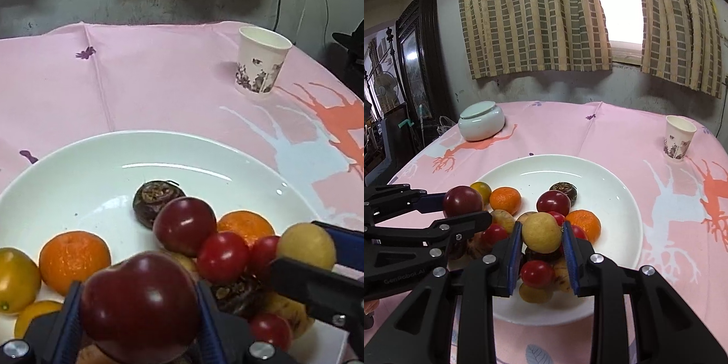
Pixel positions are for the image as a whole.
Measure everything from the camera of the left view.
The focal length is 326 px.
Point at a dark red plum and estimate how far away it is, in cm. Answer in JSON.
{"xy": [141, 307], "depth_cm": 9.4}
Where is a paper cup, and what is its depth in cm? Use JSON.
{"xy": [262, 61], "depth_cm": 35.8}
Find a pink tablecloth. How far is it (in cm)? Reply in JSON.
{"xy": [138, 92], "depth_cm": 37.4}
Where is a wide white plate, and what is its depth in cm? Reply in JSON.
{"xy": [84, 171], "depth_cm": 25.9}
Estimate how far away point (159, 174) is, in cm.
27.3
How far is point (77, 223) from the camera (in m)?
0.242
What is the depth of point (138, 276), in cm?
10.0
